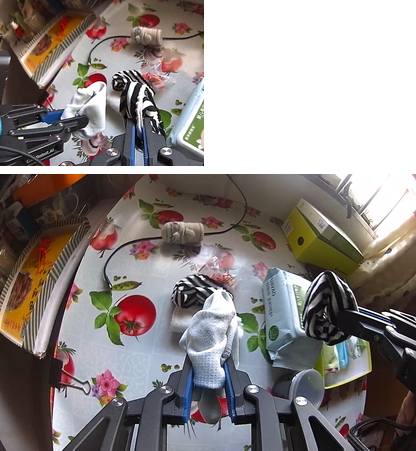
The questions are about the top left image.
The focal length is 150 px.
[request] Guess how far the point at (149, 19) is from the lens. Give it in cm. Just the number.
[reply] 40.7
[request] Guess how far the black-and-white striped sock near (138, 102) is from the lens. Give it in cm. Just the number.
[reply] 12.0
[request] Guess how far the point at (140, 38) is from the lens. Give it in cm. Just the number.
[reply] 34.0
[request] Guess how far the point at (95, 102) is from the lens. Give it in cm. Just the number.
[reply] 20.1
